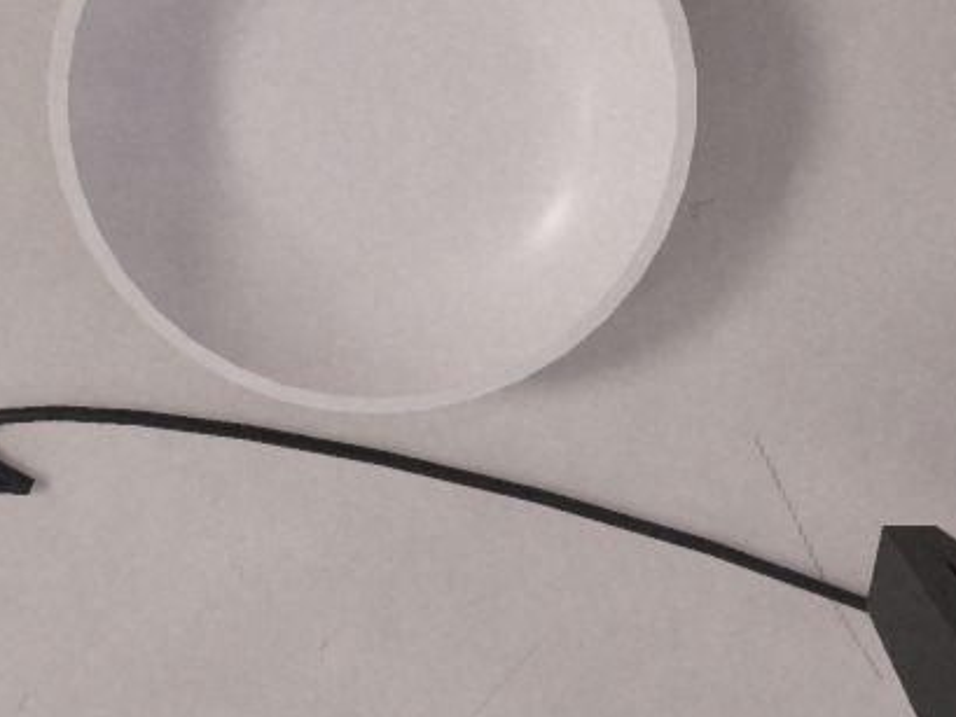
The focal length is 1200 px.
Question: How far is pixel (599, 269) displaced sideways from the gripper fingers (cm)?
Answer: 4.3cm to the right, roughly.

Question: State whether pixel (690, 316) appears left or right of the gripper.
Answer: Looks like right.

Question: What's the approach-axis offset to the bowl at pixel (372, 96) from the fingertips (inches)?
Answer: Roughly 4.5in ahead of the tips.

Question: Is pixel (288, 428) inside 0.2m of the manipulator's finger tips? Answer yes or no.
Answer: yes

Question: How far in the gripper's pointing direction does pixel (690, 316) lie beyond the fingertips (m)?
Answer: That'd be 0.116m.

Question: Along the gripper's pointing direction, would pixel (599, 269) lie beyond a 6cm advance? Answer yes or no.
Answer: yes

